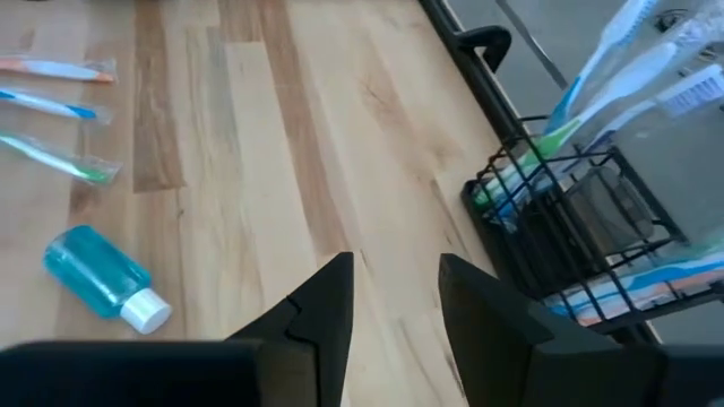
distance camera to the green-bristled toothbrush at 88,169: 298mm.
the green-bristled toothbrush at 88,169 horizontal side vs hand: Left.
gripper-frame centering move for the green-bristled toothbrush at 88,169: 234mm to the left, 22mm down.
